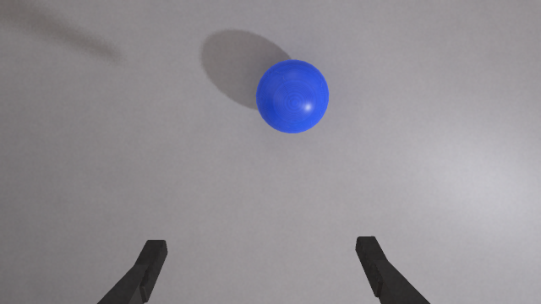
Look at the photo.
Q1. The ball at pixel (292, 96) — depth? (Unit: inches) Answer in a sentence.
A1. Its depth is about 9 inches.

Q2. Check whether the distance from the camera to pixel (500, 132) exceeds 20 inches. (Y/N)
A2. N

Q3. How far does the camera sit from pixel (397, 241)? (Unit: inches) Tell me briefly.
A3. 14 inches from the camera.

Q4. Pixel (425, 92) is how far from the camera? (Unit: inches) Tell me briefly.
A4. 12 inches.

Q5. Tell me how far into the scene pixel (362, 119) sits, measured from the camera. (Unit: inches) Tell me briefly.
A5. Close to 12 inches.

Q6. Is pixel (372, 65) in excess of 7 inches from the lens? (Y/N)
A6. Y

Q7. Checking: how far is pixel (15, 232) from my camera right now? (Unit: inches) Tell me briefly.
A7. Roughly 14 inches from the viewpoint.

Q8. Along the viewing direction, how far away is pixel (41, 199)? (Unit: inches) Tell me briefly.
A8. About 13 inches.

